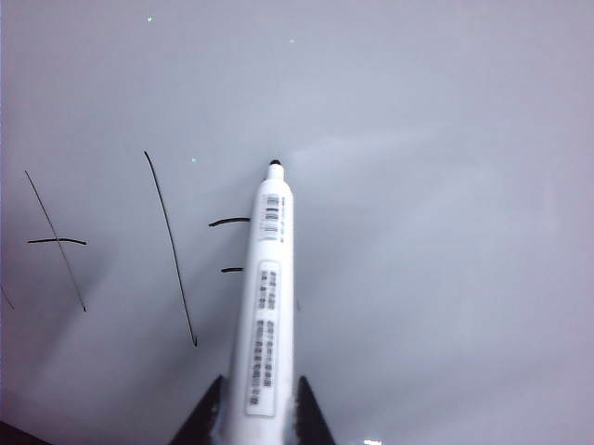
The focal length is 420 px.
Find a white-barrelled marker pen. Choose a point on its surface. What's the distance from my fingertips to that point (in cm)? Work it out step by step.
Where the fingertips would meet: pixel (262, 385), depth ~ 9.6 cm
White-barrelled marker pen: pixel (266, 297), depth ~ 10.8 cm
Forward = object depth - fingertip depth = 10.8 - 9.6 = 1.2 cm
Right of the fingertips ~ 0.0 cm
Down from the fingertips ~ -1.8 cm
Distance = sqrt(forward**2 + right**2 + down**2) = sqrt(1.2**2 + 0.0**2 + (-1.8)**2) = 2.2 cm
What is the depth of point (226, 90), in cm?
17.3
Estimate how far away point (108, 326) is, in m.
0.30
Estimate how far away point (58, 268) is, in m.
0.29
